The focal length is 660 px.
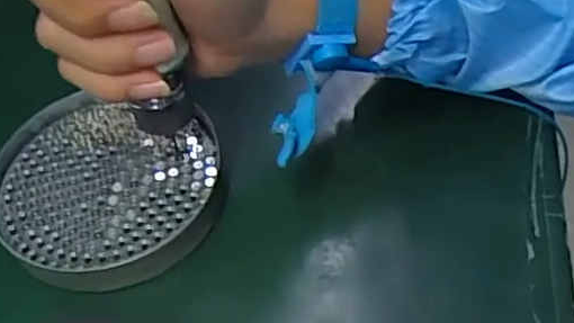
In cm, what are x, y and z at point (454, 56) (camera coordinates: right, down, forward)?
(8.0, -5.0, 31.7)

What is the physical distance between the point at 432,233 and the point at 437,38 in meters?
0.093

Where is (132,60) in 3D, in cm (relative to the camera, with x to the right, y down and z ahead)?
(-5.6, -3.7, 23.7)

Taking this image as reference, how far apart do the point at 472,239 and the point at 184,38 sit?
164 millimetres

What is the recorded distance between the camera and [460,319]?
0.281 metres

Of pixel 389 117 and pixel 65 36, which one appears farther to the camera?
pixel 389 117

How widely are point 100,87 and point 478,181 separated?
0.193 meters

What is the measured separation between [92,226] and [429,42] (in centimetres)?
18.0

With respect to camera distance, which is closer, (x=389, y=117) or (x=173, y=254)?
(x=173, y=254)

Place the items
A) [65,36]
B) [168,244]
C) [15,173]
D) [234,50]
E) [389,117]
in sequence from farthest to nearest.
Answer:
[389,117], [15,173], [168,244], [234,50], [65,36]

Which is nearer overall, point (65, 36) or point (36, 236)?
point (65, 36)

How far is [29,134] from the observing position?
0.349 metres

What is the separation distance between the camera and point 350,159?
372 millimetres

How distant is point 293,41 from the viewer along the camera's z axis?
0.908 ft

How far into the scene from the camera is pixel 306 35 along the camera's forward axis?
0.278 metres

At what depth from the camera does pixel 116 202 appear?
1.046 feet

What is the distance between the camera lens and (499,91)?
33.4 centimetres

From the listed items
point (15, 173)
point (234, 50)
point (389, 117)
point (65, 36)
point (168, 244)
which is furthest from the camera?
point (389, 117)

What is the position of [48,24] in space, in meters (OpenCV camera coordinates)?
(-0.085, -0.049, 0.236)

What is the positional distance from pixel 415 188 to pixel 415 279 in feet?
0.192

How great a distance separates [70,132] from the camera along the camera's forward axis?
34.9cm

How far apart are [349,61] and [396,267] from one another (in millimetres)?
99

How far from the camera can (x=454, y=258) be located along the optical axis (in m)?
0.307
